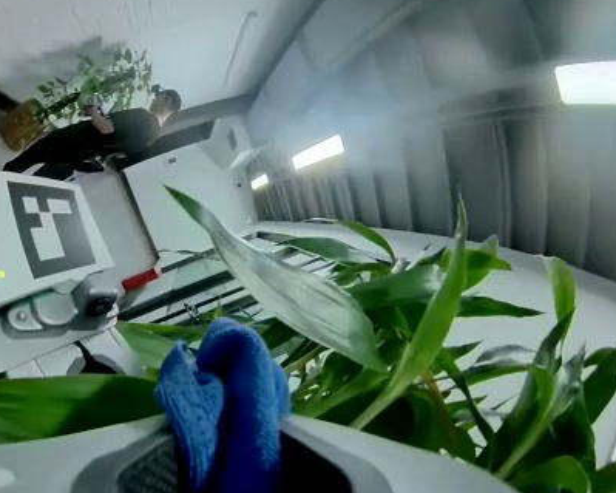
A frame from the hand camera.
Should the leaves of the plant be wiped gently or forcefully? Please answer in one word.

Gently

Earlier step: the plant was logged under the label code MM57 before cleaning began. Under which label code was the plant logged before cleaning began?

Label code MM57

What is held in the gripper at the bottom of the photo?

A blue cloth is held in the gripper.

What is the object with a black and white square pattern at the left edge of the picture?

It is a printed square marker, black with a white pattern.

Tell me the distance from the viewpoint to the cloth at (x=224, y=411). I need it in millimetres.

Approximately 71 mm.

